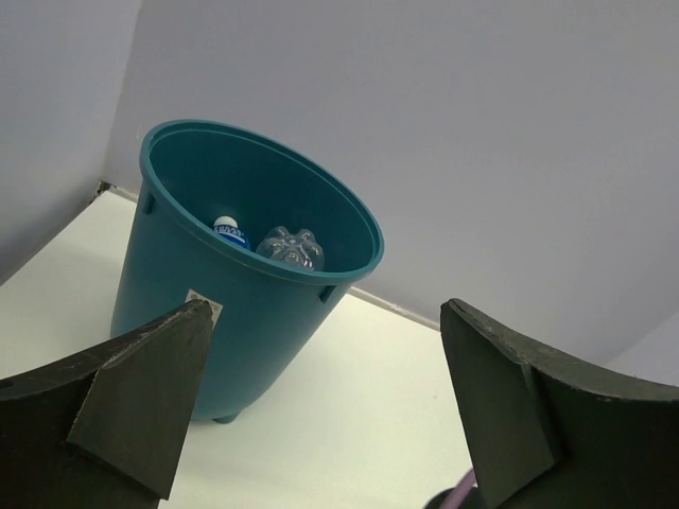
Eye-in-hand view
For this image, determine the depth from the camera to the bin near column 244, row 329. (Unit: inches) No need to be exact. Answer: 14 inches.
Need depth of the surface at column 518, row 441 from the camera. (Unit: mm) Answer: 85 millimeters.
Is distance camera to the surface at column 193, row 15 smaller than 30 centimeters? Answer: No.
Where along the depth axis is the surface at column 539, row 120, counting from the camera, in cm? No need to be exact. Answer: 68 centimeters.
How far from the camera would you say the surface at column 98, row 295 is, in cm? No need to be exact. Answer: 54 centimeters.
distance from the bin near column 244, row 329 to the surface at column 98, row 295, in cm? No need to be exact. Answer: 31 centimeters.
